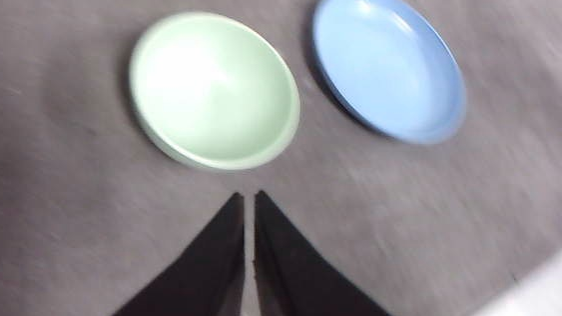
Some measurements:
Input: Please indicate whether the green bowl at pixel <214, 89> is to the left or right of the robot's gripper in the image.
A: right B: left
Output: B
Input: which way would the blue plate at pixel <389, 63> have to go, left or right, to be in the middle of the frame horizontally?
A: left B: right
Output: A
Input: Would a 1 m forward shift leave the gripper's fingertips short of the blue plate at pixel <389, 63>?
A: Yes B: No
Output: B
